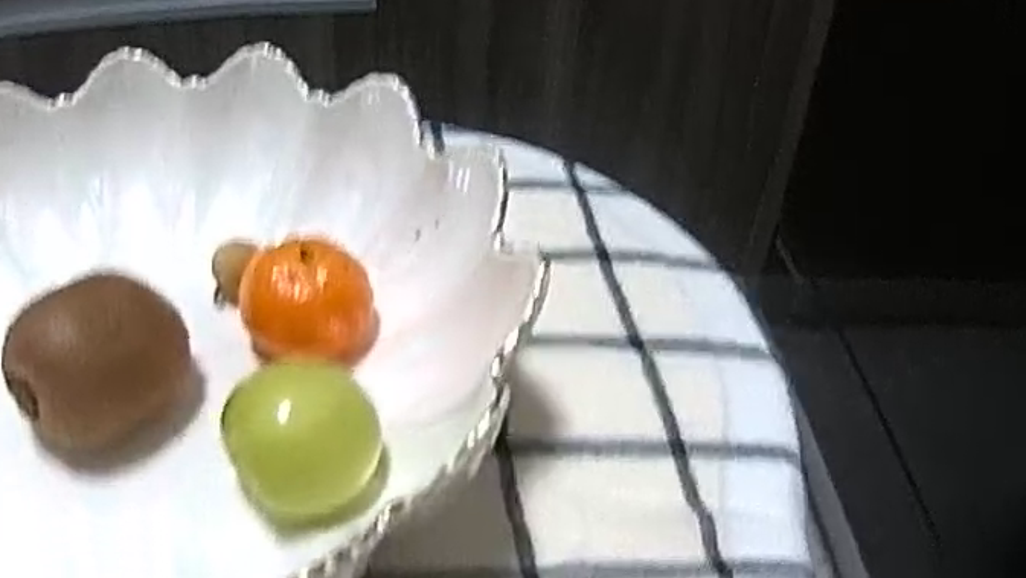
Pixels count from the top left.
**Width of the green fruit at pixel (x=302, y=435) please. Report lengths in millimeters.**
Roughly 44 millimeters

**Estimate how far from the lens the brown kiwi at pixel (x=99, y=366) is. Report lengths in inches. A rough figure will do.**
Roughly 11 inches

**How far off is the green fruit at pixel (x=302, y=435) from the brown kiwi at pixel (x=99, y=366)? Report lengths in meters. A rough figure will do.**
Roughly 0.07 meters

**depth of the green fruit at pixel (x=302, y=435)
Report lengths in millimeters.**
Roughly 269 millimeters

